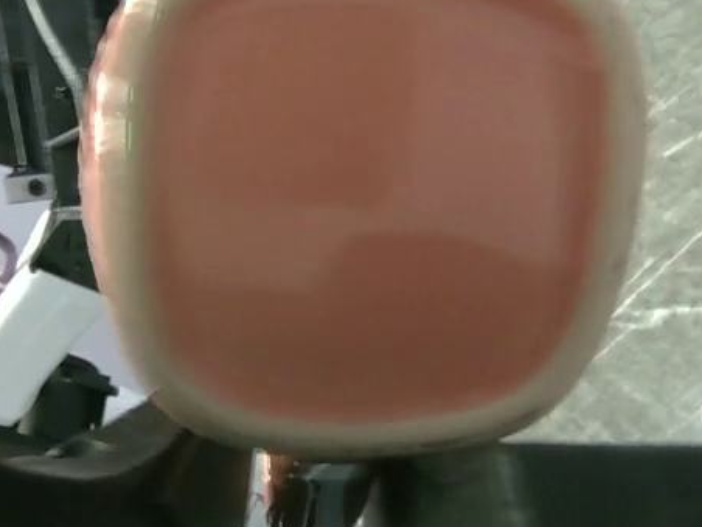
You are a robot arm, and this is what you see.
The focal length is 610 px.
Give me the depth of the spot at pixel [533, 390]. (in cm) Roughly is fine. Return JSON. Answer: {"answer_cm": 8}
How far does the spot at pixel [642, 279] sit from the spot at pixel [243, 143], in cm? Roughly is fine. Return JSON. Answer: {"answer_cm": 48}
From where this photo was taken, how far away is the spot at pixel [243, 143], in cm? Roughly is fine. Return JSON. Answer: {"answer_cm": 7}
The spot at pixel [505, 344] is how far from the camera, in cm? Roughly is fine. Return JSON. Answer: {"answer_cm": 7}
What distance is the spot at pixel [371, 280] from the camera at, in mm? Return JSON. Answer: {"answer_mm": 72}
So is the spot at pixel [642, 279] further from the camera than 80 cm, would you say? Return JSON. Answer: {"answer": false}
